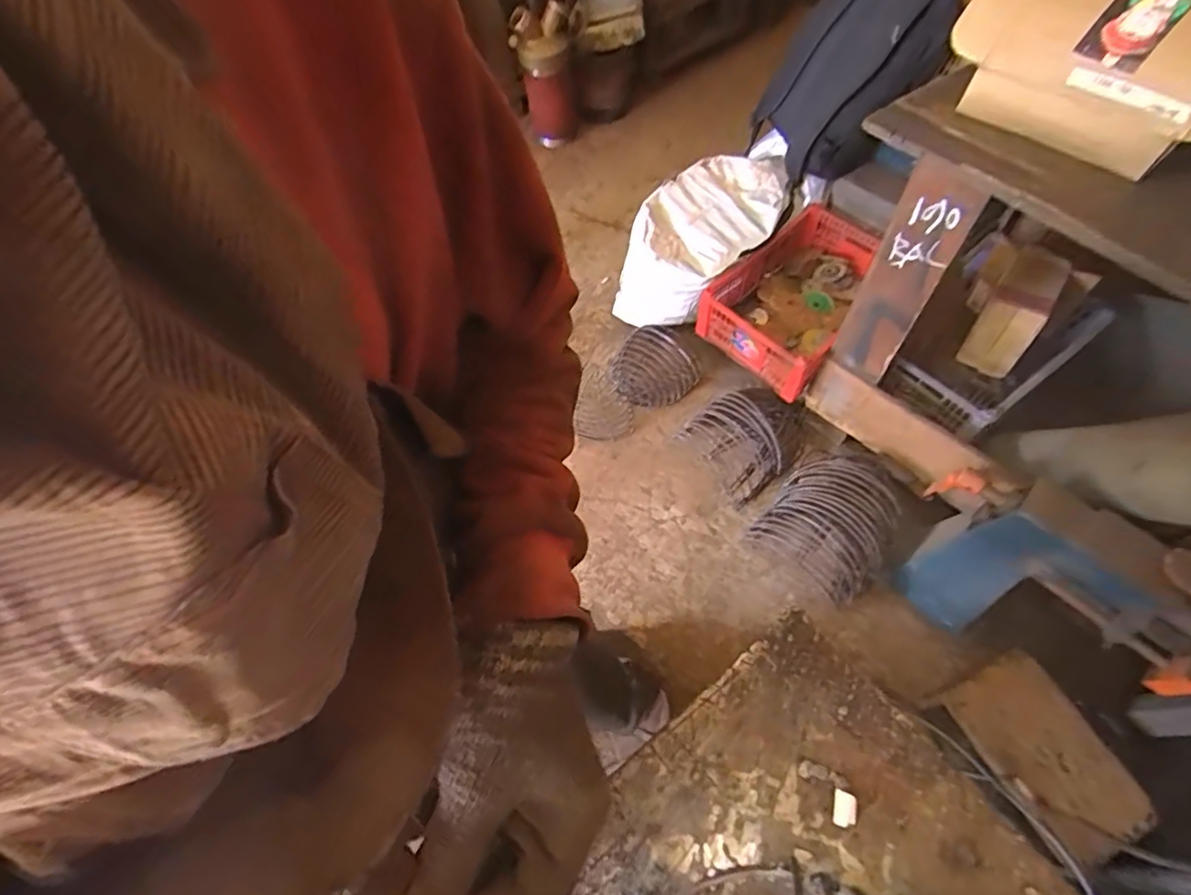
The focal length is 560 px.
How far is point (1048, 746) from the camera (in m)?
0.968
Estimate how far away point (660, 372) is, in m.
1.524
